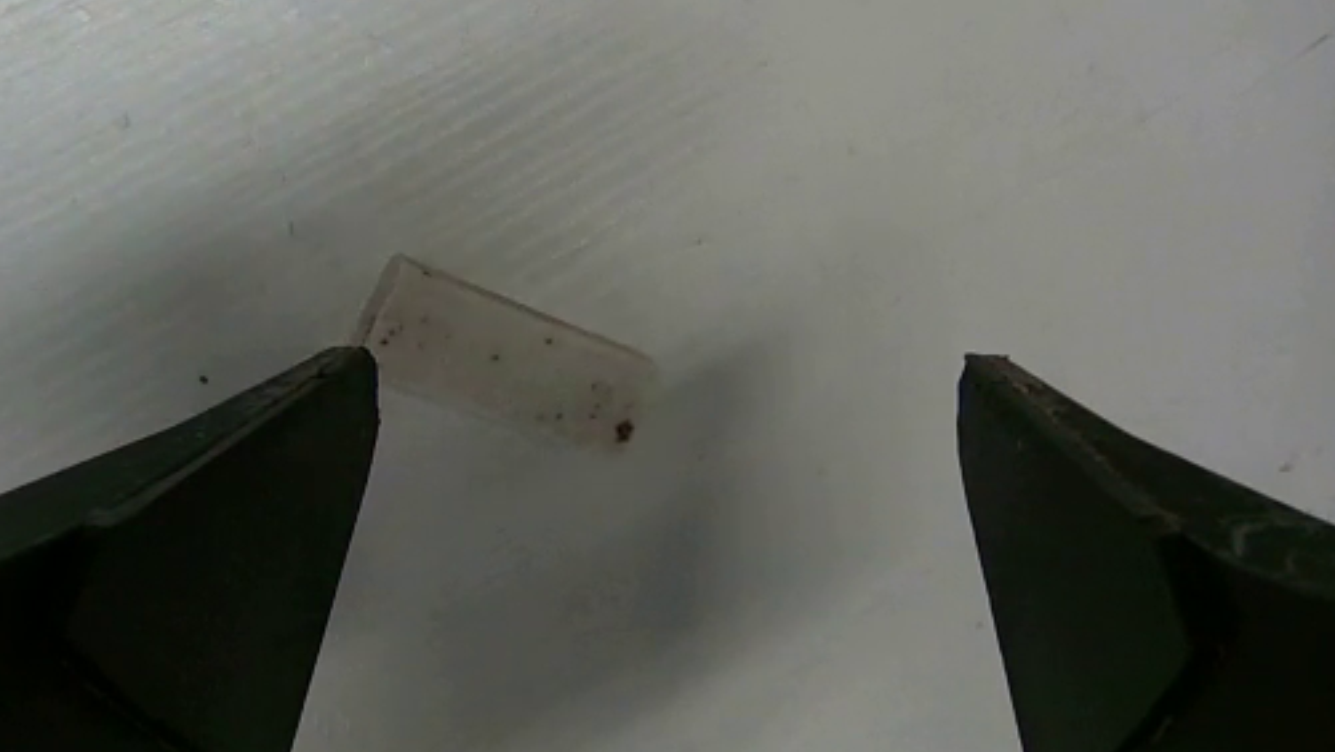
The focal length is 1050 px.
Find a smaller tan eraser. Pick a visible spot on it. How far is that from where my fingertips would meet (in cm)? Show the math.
Where the fingertips would meet: pixel (661, 376), depth ≈ 14.9 cm
Smaller tan eraser: pixel (448, 342), depth ≈ 18.3 cm
Forward = object depth - fingertip depth = 18.3 - 14.9 = 3.4 cm
Right of the fingertips ≈ -3.8 cm
Down from the fingertips ≈ -0.2 cm
Straight-line distance = sqrt(forward^2 + right^2 + down^2) = sqrt(3.4^2 + (-3.8)^2 + (-0.2)^2) = 5.1 cm
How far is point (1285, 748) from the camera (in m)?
0.065
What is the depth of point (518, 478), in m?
0.205
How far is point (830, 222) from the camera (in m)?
0.220
